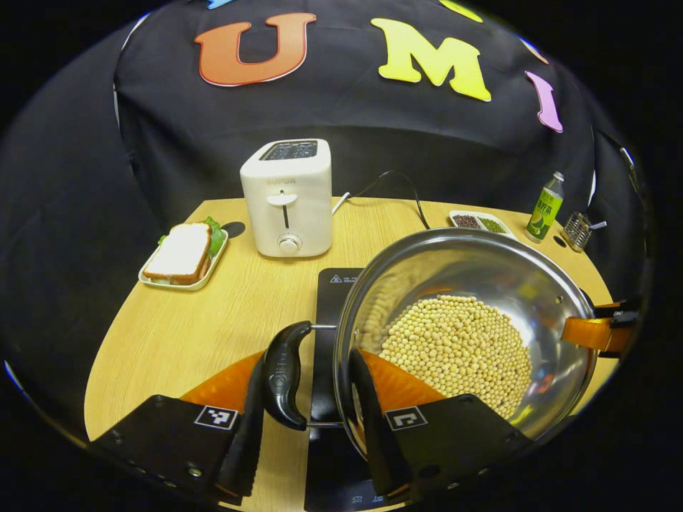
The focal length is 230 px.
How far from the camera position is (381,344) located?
18.8 centimetres

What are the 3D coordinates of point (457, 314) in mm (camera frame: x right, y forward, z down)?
(122, 211, 67)

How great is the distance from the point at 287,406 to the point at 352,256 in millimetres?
284

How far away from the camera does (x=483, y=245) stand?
0.664 feet

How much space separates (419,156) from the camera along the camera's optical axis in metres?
0.515

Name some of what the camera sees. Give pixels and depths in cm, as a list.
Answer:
- black induction cooktop [335,291]: 24.5 cm
- plate [173,285]: 26.1 cm
- white toaster [286,197]: 26.5 cm
- steel pot [472,284]: 22.4 cm

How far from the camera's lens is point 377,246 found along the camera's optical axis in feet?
1.247

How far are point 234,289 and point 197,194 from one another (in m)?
0.419

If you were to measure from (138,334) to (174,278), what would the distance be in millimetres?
109

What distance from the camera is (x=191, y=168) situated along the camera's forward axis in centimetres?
46.6

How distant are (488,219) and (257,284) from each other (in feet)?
1.679

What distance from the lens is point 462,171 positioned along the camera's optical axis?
546mm

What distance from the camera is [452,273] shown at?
0.722 ft

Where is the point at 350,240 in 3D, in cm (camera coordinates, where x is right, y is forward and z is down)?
(1.5, 38.8, -2.9)

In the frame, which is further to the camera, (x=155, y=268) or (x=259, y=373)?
(x=155, y=268)

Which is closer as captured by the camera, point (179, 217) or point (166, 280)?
point (166, 280)

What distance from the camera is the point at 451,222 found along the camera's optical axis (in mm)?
456

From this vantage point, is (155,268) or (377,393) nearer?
(377,393)
